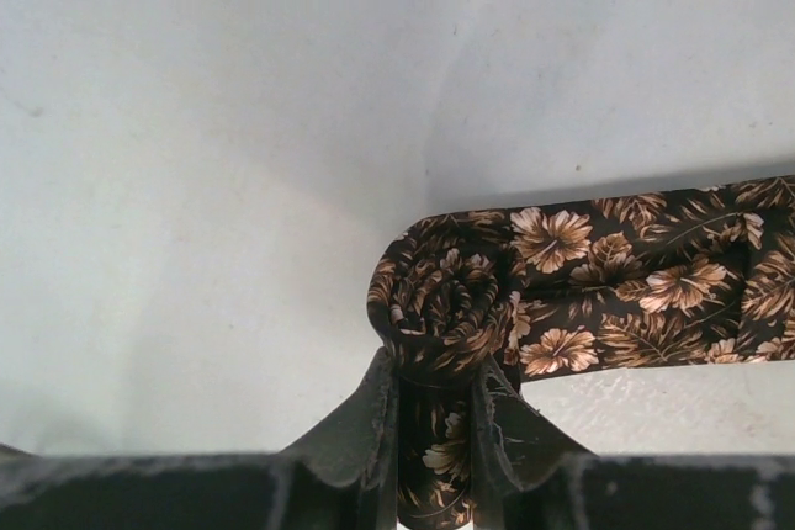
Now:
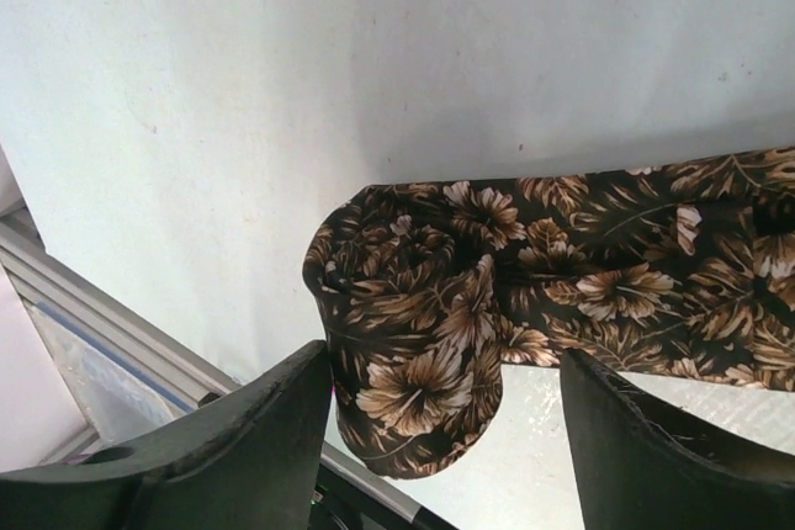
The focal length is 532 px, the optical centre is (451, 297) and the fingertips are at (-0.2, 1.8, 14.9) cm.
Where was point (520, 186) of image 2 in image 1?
[598, 206]
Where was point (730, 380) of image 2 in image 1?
[744, 357]
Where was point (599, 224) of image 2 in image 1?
[667, 234]
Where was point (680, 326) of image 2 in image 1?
[722, 312]
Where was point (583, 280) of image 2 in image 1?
[652, 275]
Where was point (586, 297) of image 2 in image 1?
[651, 291]
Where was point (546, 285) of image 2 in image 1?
[613, 288]
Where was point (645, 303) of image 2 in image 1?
[695, 294]
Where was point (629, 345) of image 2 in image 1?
[670, 336]
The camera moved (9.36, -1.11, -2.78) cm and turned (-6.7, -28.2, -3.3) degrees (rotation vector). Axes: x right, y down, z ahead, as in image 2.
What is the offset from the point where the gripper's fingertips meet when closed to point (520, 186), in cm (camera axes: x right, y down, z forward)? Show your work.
In image 1: (598, 206)
Lens distortion: small
Without the rotation = (598, 206) rotated by (6.7, 28.2, 3.3) degrees = (982, 117)
Shift in x = 982 - 520 = 462 px
Pixels from centre = 982 - 451 = 531 px
Depth = (focal length * move right - pixels from centre * move ahead) / shift = (532 * 9.36 - 531 * (-2.78)) / 462 = (4979.52 - (-1476.18)) / 462 = 6455.7 / 462 = 14.0 cm
Right of the camera = (x - centre x) * depth / focal length = (520 - 451) * 14.0 / 532 = 1.8 cm
Down from the camera = (y - centre y) * depth / focal length = (186 - 297) * 14.0 / 532 = -2.9 cm
From the fingertips = (right, down, depth) - fingertips = (1.8, -2.9, 14.0) - (-0.2, 1.8, 14.9) = (2.0, -4.7, -0.9) cm
If I closed now, would that point be between the fingertips? no
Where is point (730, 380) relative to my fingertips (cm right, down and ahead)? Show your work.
In image 1: (744, 357)
Lens distortion: small
Without the rotation = (744, 357) rotated by (6.7, 28.2, 3.3) degrees = (1257, 347)
Shift in x = 1257 - 730 = 527 px
Pixels from centre = 1257 - 451 = 806 px
Depth = (focal length * move right - pixels from centre * move ahead) / shift = (532 * 9.36 - 806 * (-2.78)) / 527 = (4979.52 - (-2240.68)) / 527 = 7220.2 / 527 = 13.7 cm
Right of the camera = (x - centre x) * depth / focal length = (730 - 451) * 13.7 / 532 = 7.2 cm
Down from the camera = (y - centre y) * depth / focal length = (380 - 297) * 13.7 / 532 = 2.1 cm
From the fingertips = (right, down, depth) - fingertips = (7.2, 2.1, 13.7) - (-0.2, 1.8, 14.9) = (7.4, 0.3, -1.2) cm
If I closed now, would that point be between the fingertips? no
